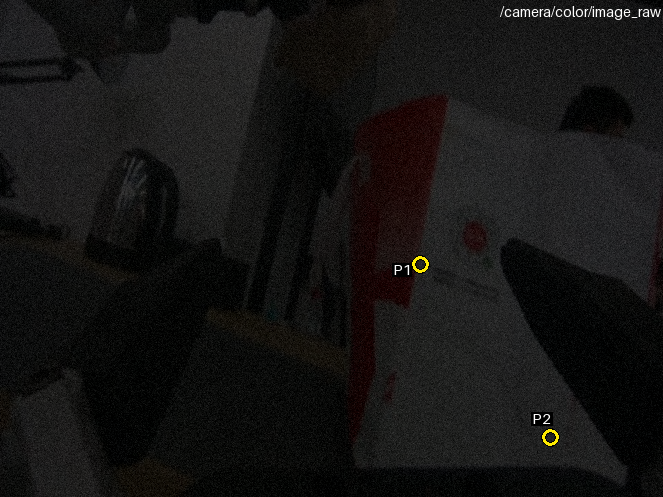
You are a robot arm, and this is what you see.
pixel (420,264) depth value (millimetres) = 310
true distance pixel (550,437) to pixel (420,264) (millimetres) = 172
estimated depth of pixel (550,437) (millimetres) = 307
